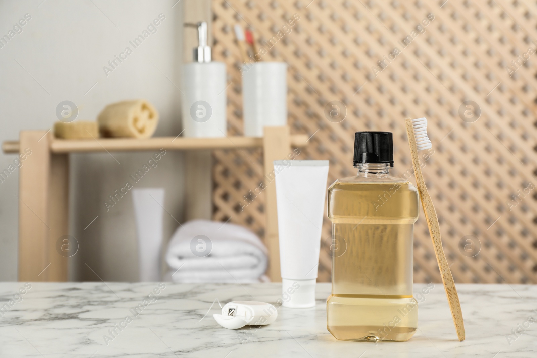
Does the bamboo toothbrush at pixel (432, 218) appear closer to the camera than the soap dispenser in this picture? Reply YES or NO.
YES
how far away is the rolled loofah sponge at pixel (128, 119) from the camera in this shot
40.5 inches
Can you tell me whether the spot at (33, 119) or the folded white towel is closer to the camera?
The folded white towel
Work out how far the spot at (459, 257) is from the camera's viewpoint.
47.9 inches
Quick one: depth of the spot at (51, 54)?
46.6 inches
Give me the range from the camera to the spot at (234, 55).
47.3 inches
